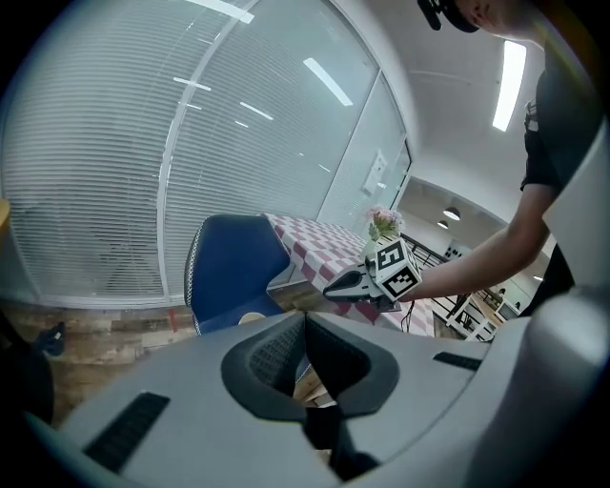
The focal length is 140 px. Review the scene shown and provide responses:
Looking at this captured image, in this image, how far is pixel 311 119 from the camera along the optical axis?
0.784 meters

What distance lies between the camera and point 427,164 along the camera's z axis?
2211 millimetres

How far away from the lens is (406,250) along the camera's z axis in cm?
22.4

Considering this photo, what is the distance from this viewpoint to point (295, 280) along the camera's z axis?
1585 millimetres

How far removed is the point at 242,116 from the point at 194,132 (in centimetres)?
24.8

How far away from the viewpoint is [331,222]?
1.478 meters

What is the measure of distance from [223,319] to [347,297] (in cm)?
52.0

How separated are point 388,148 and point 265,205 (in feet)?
5.727

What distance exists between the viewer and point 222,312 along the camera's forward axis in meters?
0.507

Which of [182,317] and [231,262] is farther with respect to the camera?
[182,317]

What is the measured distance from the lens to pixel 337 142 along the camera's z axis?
3.335 ft

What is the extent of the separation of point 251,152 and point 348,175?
37.20 inches

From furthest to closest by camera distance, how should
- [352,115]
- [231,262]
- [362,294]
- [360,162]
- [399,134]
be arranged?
[399,134] > [360,162] > [352,115] > [231,262] > [362,294]

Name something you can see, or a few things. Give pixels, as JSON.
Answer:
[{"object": "dish", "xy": [251, 316]}]

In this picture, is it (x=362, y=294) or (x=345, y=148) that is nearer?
(x=362, y=294)

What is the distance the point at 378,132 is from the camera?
1.266 meters

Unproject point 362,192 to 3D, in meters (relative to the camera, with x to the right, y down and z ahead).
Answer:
(0.662, -0.588, 1.598)

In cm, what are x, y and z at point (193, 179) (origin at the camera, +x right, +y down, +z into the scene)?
(-55.8, -30.5, 56.8)
